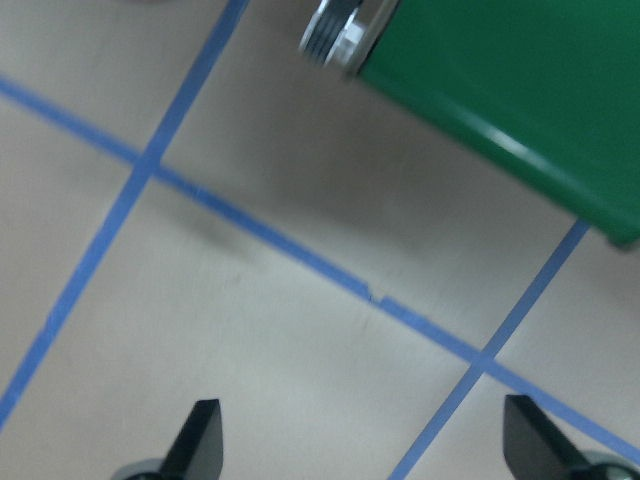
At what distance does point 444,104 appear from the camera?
199 millimetres

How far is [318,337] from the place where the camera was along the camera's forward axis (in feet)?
0.945

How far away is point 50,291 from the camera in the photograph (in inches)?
10.77

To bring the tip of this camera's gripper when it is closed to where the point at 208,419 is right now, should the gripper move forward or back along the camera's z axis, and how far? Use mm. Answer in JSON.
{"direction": "back", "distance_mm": 28}

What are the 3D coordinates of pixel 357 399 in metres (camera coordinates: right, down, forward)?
(0.022, 0.101, 0.298)

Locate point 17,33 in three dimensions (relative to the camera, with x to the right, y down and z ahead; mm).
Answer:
(-164, -112, 248)

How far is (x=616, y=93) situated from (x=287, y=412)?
24.8 centimetres

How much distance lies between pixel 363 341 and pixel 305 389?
1.89 inches

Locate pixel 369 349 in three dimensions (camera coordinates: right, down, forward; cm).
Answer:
(3.0, 6.8, 29.2)

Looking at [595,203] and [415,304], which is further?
[415,304]

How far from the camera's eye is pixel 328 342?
289 mm

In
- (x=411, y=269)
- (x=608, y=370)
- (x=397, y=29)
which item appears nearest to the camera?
(x=397, y=29)

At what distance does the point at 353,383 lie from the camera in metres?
0.295

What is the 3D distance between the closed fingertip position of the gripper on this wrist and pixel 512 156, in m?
0.128

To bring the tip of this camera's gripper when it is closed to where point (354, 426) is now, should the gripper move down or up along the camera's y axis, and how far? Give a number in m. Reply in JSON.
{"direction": "down", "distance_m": 0.062}

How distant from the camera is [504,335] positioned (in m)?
0.297

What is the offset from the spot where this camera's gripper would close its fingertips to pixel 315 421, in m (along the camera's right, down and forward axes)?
(-0.017, 0.058, 0.138)

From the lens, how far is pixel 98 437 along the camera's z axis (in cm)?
29.1

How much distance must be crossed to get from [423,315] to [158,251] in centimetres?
16.6

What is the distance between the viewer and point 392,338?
292mm

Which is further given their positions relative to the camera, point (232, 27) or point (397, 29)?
point (232, 27)

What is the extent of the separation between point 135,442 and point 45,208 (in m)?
0.154

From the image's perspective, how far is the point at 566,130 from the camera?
20.2cm

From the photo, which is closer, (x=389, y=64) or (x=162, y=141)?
(x=389, y=64)

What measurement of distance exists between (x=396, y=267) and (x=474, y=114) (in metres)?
0.111

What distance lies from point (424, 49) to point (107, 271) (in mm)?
211

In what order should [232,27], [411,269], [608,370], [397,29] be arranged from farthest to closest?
[608,370] > [411,269] > [232,27] > [397,29]
